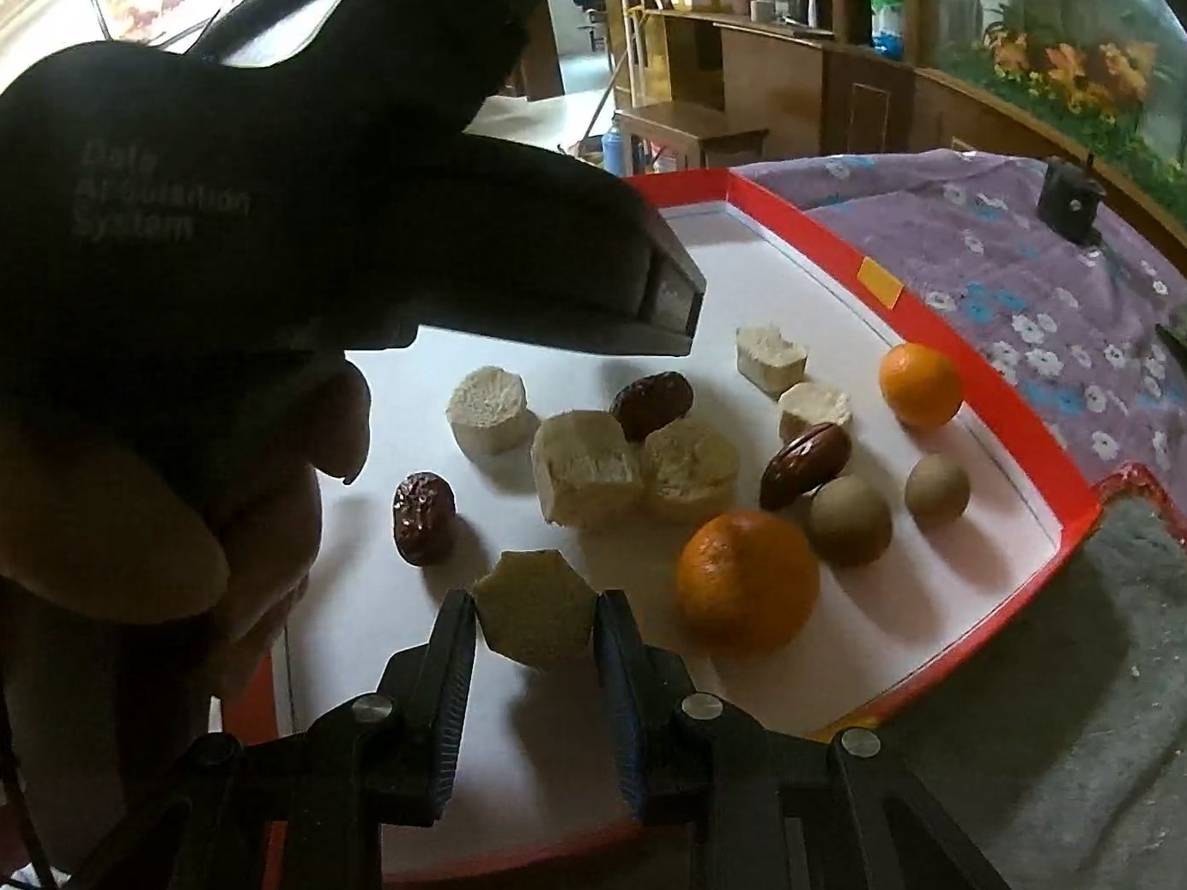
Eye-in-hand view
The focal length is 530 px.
**Compared to 3.4 cm, is the dark date at x=424, y=518 wider? Return a boolean.**
False

**Tell me the distance from the viewpoint to the pale hexagonal chunk at x=534, y=607. Report lengths in centimeters.**
11.8 cm

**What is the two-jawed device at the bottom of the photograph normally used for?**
It is normally used for grasping and holding objects.

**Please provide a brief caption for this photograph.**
Gripper sorting assorted foods

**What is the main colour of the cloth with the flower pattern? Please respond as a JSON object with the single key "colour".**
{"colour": "purple"}

